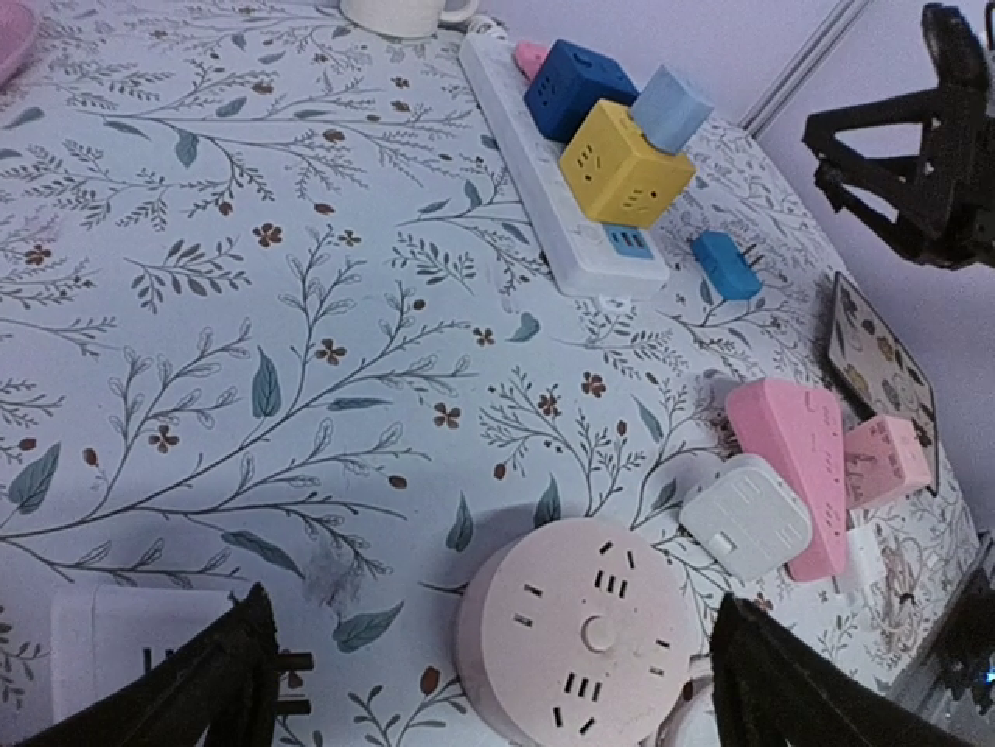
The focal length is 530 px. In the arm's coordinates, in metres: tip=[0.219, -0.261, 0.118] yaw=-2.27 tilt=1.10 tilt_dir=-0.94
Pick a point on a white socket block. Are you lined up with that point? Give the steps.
White socket block: at (743, 514)
Where the gripper would land if it went straight down: (371, 654)
Gap right in the picture: about 0.174 m
Gap up in the picture: about 0.064 m
Picture right, in the arm's axes = (cos(yaw), sin(yaw)) = (cos(-2.27), sin(-2.27)) = (-0.644, -0.765)
Picture up, in the arm's axes = (-sin(yaw), cos(yaw)) = (0.765, -0.644)
Move = gap right * picture right + gap up * picture up = 0.174 * (-0.644, -0.765) + 0.064 * (0.765, -0.644) = (-0.063, -0.174) m
New position = tip + move = (0.219, -0.261) + (-0.063, -0.174) = (0.156, -0.435) m
Distance to move = sqrt((-0.063)^2 + (-0.174)^2) = 0.185 m
Lined up (within 0.02 m)? 0.185 >= 0.02, so no
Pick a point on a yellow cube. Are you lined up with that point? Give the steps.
Yellow cube: at (624, 182)
Where the gripper would land if it went straight down: (371, 654)
Gap right in the picture: about 0.106 m
Gap up in the picture: about 0.253 m
Picture right, in the arm's axes = (cos(yaw), sin(yaw)) = (cos(-2.27), sin(-2.27)) = (-0.644, -0.765)
Picture up, in the arm's axes = (-sin(yaw), cos(yaw)) = (0.765, -0.644)
Move = gap right * picture right + gap up * picture up = 0.106 * (-0.644, -0.765) + 0.253 * (0.765, -0.644) = (0.125, -0.244) m
New position = tip + move = (0.219, -0.261) + (0.125, -0.244) = (0.344, -0.505) m
Distance to move = sqrt(0.125^2 + (-0.244)^2) = 0.274 m
Lined up (within 0.02 m)? 0.274 >= 0.02, so no
